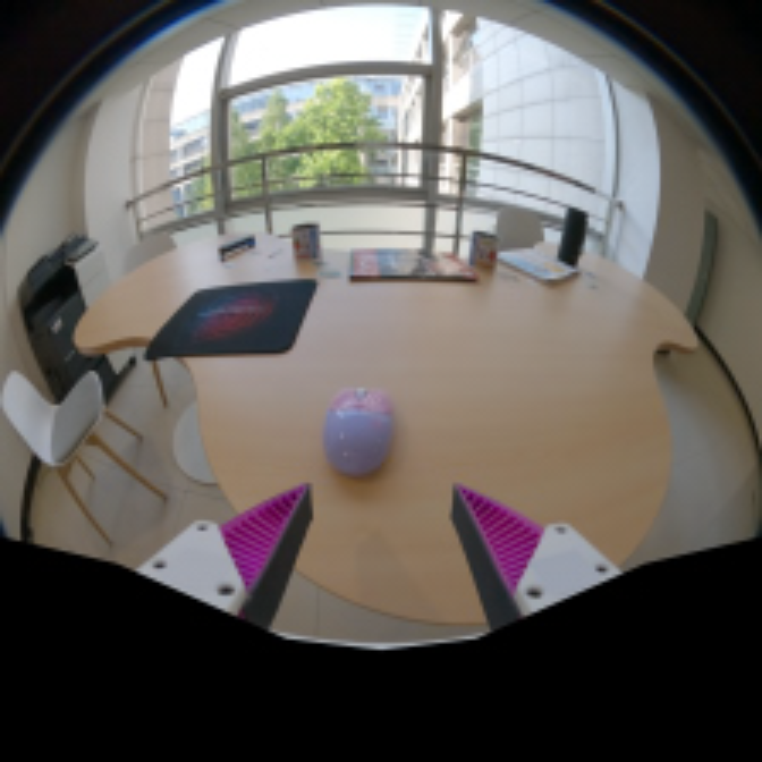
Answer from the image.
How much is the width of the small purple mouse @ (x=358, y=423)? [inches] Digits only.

2.3

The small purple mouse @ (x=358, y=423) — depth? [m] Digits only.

0.259

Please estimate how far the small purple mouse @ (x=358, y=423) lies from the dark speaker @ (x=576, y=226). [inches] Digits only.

37.5

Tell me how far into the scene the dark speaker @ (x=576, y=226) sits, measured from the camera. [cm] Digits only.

70.5

